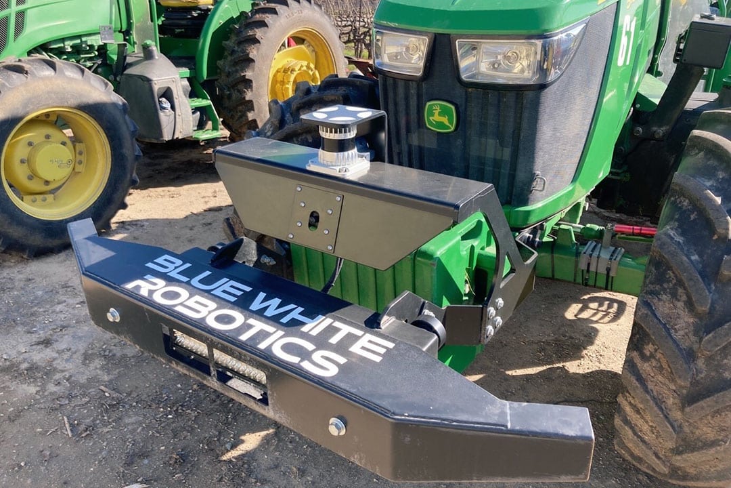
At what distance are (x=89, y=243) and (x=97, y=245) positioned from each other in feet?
0.12

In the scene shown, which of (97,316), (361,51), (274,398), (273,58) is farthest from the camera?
(361,51)

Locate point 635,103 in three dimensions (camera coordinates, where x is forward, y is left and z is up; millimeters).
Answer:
(3154, -1290, 670)

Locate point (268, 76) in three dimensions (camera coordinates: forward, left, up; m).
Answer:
(5.74, 0.84, 1.45)

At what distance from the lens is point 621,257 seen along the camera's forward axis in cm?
264

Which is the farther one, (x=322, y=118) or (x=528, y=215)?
(x=528, y=215)

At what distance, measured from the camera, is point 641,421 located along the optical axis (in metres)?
2.02

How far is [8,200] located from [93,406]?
1.89 metres

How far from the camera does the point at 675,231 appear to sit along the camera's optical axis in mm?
1951

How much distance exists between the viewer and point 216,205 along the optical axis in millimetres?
5266

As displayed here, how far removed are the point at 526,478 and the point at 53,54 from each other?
4977mm

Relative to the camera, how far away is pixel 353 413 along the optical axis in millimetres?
1616

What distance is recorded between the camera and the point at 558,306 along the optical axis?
3.72m

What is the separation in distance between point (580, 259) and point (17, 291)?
319 centimetres

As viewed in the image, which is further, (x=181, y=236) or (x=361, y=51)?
(x=361, y=51)

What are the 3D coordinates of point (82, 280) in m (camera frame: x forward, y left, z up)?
(2.20, 0.94, -0.12)

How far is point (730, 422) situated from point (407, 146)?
144 centimetres

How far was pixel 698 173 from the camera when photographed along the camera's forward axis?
6.70ft

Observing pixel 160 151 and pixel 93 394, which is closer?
pixel 93 394

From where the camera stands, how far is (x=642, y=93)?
3158mm

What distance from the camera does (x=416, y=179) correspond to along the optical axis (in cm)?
193

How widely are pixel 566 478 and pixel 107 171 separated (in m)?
3.93

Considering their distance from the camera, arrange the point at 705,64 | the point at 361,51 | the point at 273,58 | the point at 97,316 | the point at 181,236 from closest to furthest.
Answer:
the point at 97,316 → the point at 705,64 → the point at 181,236 → the point at 273,58 → the point at 361,51
